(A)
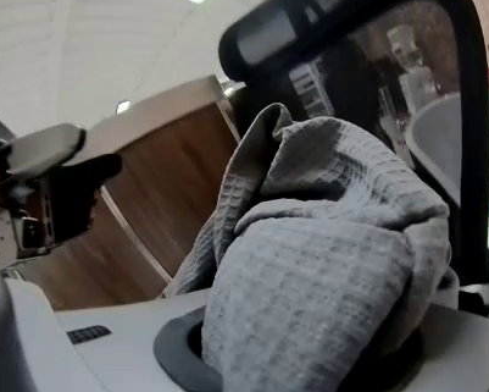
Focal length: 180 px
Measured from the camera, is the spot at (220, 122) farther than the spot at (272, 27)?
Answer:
yes
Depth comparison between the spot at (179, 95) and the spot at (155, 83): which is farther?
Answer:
spot at (155, 83)
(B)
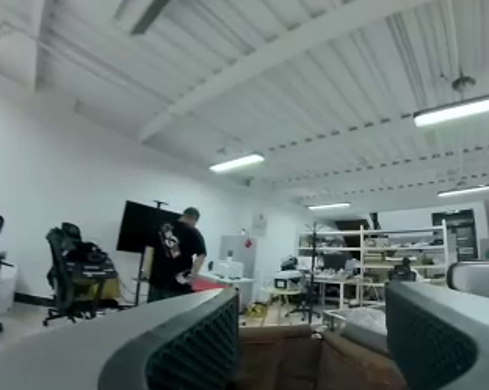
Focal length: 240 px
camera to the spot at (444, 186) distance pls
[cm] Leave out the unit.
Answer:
378.4
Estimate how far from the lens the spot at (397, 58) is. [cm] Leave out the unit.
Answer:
160.6
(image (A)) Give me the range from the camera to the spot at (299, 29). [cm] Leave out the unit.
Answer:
23.7
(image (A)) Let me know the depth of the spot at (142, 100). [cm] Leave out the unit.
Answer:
39.2
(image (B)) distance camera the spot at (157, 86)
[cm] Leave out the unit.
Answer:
280.5
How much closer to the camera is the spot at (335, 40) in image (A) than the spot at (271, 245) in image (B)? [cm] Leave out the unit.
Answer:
561.7
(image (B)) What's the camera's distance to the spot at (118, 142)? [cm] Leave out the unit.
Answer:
393.3
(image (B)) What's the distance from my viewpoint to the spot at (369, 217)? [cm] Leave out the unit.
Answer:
499.4
